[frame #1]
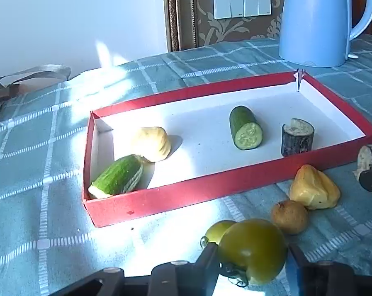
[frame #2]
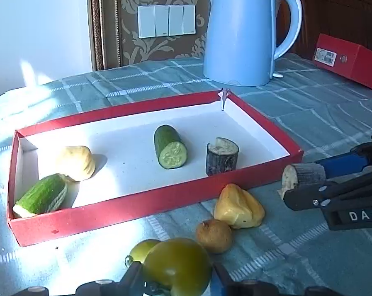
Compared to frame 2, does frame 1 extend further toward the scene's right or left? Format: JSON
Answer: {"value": "left"}
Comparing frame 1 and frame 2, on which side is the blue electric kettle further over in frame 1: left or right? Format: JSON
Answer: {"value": "right"}
